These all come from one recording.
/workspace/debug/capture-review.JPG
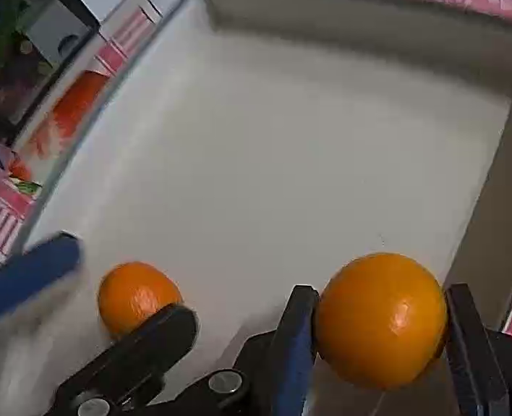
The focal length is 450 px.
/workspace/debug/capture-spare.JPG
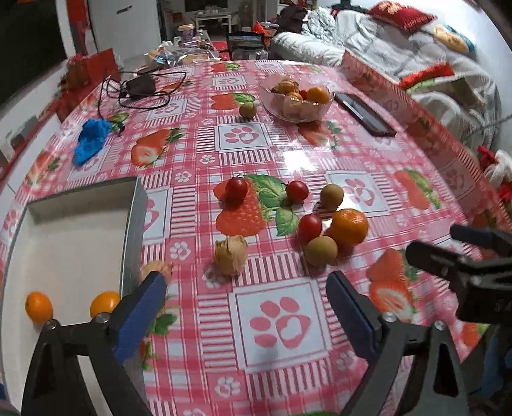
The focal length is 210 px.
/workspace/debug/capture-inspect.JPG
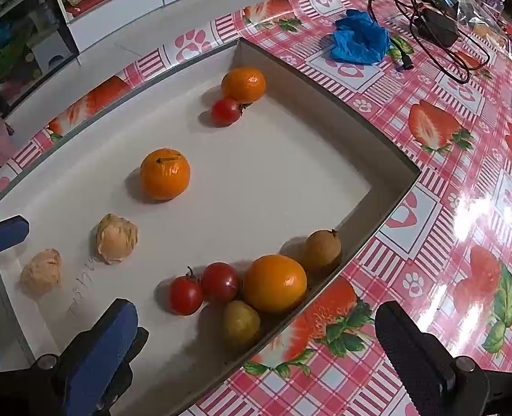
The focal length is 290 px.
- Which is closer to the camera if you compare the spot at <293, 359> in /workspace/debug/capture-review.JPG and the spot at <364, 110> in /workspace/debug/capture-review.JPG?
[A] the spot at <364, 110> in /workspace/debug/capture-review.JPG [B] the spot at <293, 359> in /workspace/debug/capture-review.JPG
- [B]
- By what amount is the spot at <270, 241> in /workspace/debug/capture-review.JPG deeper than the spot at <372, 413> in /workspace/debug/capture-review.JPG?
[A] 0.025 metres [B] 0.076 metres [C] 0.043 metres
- [C]
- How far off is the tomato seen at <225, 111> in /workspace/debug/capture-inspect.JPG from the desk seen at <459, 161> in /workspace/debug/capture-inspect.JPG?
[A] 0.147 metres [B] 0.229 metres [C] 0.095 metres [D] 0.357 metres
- [B]
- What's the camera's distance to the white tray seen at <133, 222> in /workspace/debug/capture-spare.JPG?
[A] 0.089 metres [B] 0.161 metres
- [B]
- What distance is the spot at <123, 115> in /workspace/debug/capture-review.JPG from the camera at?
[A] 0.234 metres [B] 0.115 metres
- [A]
